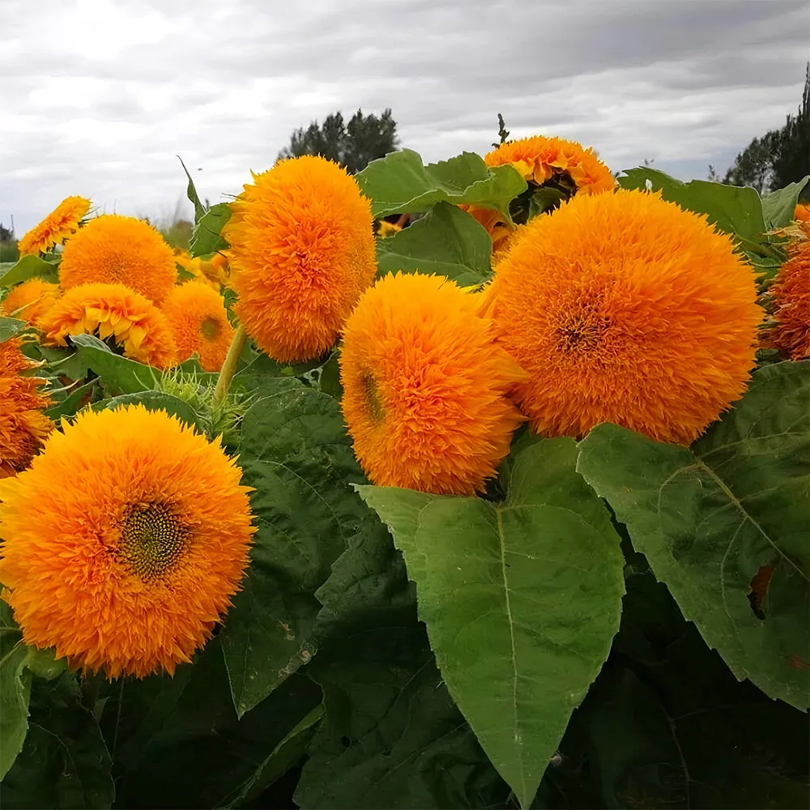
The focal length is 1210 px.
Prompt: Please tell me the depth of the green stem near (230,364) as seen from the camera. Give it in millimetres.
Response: About 781 mm.

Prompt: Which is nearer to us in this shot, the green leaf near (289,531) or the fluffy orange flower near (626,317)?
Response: The fluffy orange flower.

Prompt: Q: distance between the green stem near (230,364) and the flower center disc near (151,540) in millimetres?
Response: About 207 mm.

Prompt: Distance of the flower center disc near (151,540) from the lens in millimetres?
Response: About 596 mm.

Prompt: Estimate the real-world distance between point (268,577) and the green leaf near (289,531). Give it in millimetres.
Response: About 29 mm.

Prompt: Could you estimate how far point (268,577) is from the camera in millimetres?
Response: About 666 mm.

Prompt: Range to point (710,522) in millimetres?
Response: About 581 mm.

